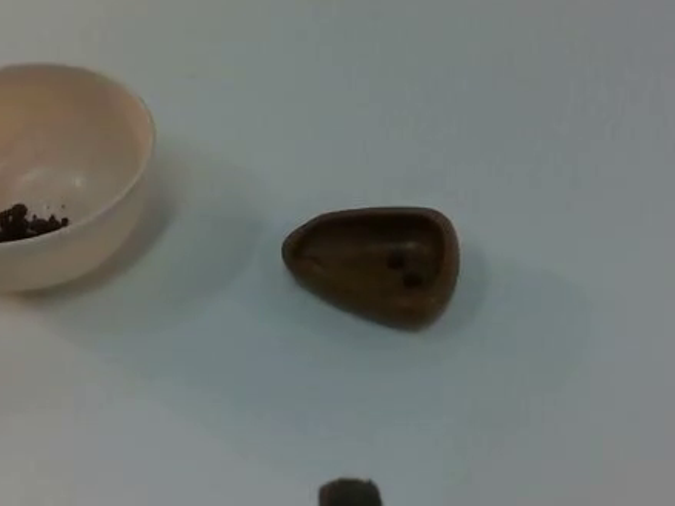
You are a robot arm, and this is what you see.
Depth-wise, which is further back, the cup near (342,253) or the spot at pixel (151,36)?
The spot at pixel (151,36)

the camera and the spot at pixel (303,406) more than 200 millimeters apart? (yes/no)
Yes

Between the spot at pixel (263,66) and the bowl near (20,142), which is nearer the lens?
The bowl near (20,142)

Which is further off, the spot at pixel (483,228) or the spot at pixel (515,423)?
The spot at pixel (483,228)

